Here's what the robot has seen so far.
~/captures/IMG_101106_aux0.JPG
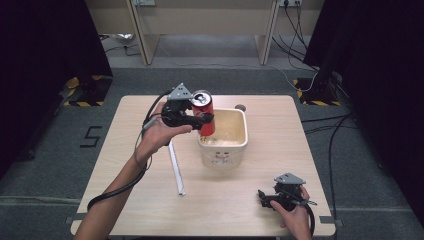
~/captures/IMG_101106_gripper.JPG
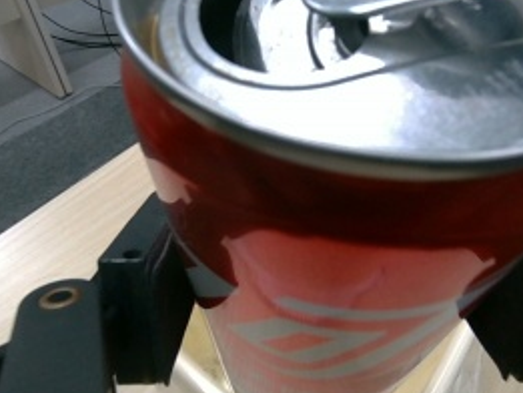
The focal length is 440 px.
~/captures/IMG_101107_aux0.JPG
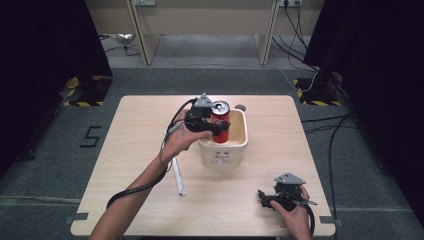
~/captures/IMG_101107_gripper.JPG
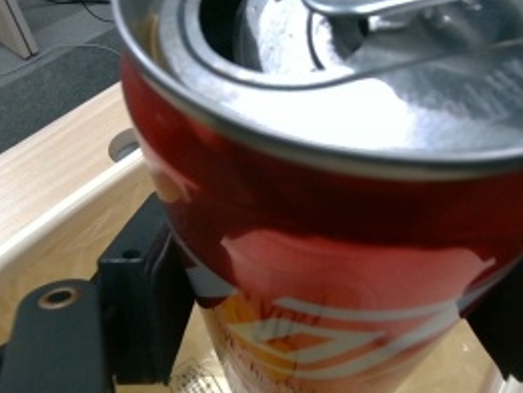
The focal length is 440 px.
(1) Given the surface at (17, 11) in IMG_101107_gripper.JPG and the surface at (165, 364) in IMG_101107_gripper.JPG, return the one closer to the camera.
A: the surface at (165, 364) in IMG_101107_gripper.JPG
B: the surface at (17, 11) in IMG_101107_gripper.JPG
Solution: A: the surface at (165, 364) in IMG_101107_gripper.JPG
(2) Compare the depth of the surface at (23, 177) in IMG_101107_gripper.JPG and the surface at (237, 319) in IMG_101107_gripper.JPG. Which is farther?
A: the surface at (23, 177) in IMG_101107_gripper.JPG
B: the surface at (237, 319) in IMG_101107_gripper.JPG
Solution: A: the surface at (23, 177) in IMG_101107_gripper.JPG
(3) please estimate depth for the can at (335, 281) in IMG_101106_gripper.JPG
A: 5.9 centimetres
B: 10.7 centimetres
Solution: A: 5.9 centimetres
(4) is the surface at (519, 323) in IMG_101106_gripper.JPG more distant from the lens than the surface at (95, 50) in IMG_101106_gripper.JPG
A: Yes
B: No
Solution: B: No
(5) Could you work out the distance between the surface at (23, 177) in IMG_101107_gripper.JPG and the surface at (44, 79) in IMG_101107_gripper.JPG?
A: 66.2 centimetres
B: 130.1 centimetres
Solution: B: 130.1 centimetres
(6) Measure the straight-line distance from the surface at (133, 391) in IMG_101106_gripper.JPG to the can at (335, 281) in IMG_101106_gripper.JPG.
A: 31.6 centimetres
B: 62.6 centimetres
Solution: A: 31.6 centimetres
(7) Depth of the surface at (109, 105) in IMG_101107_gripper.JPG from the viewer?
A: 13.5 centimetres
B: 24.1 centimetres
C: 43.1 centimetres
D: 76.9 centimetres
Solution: C: 43.1 centimetres
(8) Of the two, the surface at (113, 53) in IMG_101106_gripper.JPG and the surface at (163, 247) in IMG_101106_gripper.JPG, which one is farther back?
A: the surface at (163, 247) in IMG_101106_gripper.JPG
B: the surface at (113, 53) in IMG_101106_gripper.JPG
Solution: B: the surface at (113, 53) in IMG_101106_gripper.JPG
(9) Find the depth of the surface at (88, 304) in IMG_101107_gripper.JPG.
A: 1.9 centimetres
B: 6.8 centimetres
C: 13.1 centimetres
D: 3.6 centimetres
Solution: B: 6.8 centimetres
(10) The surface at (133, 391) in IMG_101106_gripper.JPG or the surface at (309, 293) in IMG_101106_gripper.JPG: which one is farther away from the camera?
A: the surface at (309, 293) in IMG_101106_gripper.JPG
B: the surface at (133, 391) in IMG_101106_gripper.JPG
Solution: B: the surface at (133, 391) in IMG_101106_gripper.JPG
